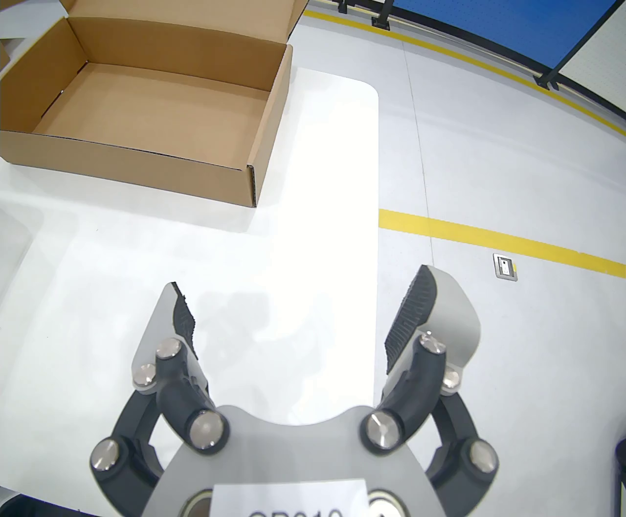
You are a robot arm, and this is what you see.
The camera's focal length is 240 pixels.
[INFO] the spot at pixel column 204, row 324 distance from lens: 22 centimetres
[INFO] depth to the spot at pixel column 128, row 455: 6 centimetres
[INFO] the spot at pixel column 440, row 178 depth (from camera): 108 centimetres
[INFO] dist the spot at pixel column 152, row 23 to the spot at pixel column 415, row 348: 44 centimetres
[INFO] foreground pick, the spot at pixel column 415, row 348 vs the spot at pixel column 152, row 23: The spot at pixel column 415, row 348
